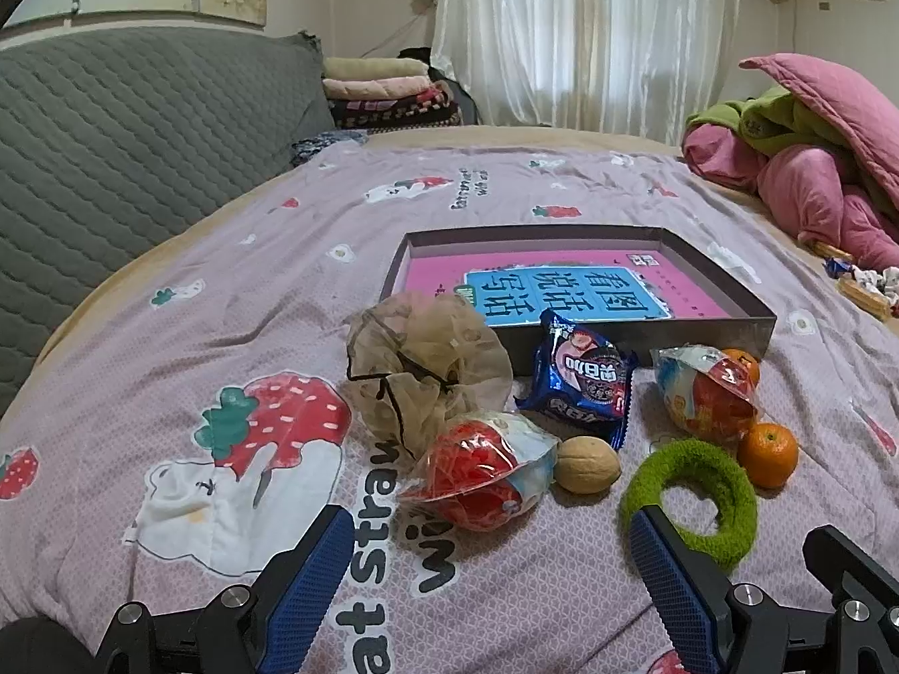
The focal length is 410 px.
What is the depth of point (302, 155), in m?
1.107
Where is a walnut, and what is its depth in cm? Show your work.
Position in the image: (585, 466)
Endpoints: (588, 436), (588, 495)
Apparent size = 495 - 436 = 59 px
Real size ≈ 2.9 cm
Distance = focal length · real size / apparent size = 410 · 2.9 / 59 = 20.2 cm
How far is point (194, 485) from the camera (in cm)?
19.6
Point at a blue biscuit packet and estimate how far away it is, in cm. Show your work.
Position in the image: (580, 381)
Endpoints: (534, 358), (629, 398)
Apparent size = √((629 - 534)² + (398 - 358)²) = 103 px
Real size ≈ 6.0 cm
Distance = focal length · real size / apparent size = 410 · 6.0 / 103 = 23.9 cm
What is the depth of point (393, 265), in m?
0.352
